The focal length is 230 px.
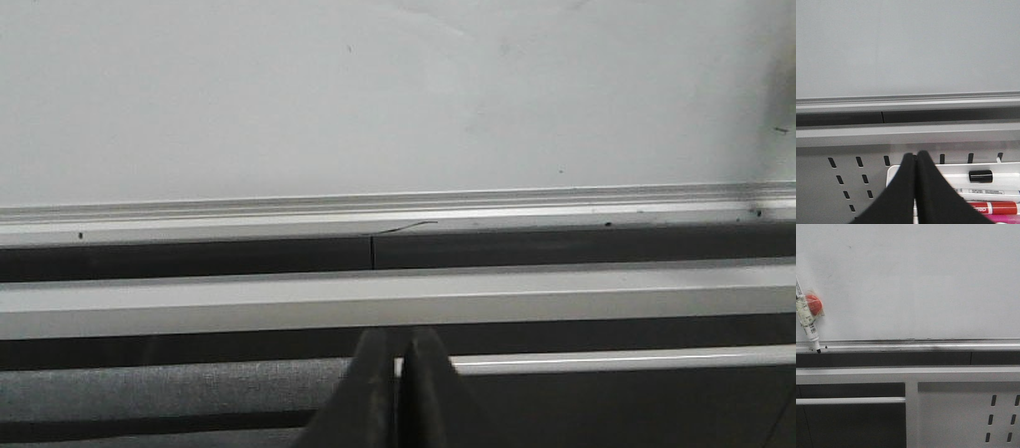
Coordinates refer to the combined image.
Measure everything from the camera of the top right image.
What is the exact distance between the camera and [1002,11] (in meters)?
0.194

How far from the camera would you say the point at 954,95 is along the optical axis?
0.249 m

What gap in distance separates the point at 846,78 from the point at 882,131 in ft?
0.269

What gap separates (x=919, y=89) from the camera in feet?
0.812

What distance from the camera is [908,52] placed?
0.221 metres

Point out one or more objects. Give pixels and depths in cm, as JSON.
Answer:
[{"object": "loose black cap", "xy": [980, 175], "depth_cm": 32.6}]

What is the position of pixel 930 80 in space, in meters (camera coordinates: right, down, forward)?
(0.024, -0.033, 0.240)

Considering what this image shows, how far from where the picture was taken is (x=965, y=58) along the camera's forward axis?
223 mm

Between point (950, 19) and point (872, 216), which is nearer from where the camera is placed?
point (872, 216)

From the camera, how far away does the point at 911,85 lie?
244mm

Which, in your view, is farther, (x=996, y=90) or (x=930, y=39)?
(x=996, y=90)

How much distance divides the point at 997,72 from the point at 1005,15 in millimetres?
56

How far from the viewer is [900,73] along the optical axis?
0.236m

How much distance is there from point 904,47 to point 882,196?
167mm

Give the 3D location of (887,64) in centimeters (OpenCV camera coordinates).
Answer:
(-2.1, -4.8, 23.0)

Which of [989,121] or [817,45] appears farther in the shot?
[989,121]

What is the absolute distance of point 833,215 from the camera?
0.443m

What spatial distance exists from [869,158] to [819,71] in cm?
15.1
